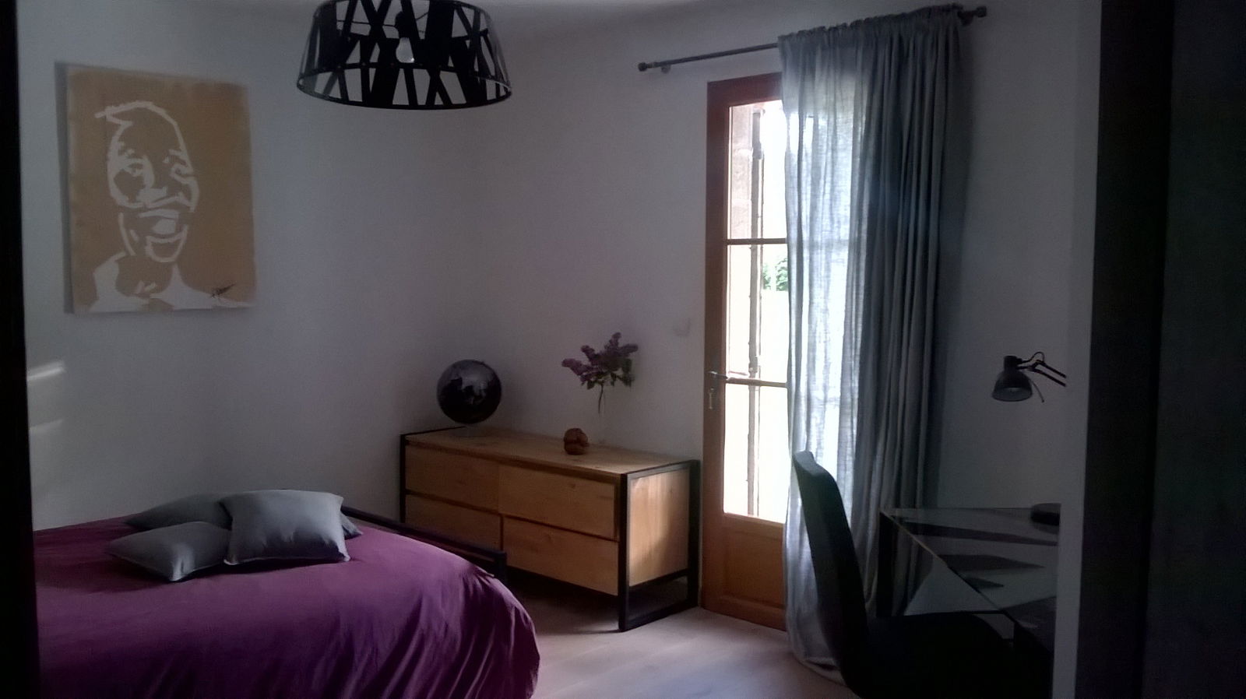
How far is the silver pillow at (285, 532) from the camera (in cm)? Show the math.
Endpoints: (230, 528), (342, 525)
Real span ≈ 37.0 cm
Apparent span = √((342 − 230)² + (528 − 525)²) = 112 px
Focal length ≈ 1090 px
Depth = focal length × real span / apparent span = 1090 × 37.0 / 112 = 360.1 cm
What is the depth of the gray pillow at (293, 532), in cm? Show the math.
Endpoints: (230, 529), (343, 525)
Real span ≈ 37.3 cm
Apparent span = √((343 − 230)² + (529 − 525)²) = 113 px
Depth = focal length × real span / apparent span = 1090 × 37.3 / 113 = 359.8 cm
